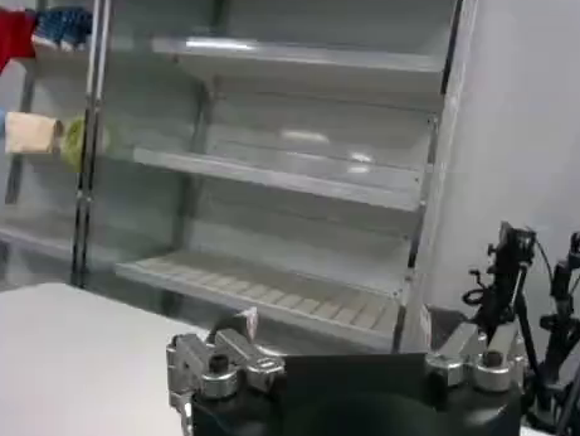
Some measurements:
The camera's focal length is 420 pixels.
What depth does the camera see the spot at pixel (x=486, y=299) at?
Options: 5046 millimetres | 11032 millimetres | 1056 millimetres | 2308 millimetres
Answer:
1056 millimetres
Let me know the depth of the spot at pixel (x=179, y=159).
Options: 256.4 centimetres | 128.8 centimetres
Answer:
128.8 centimetres
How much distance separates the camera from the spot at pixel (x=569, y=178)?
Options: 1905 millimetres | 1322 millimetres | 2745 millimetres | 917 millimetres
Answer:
1322 millimetres
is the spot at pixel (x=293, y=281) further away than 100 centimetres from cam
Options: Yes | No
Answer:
Yes
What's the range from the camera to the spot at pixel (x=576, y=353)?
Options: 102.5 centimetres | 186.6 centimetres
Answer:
102.5 centimetres
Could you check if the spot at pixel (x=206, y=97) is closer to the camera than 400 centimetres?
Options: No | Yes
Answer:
Yes
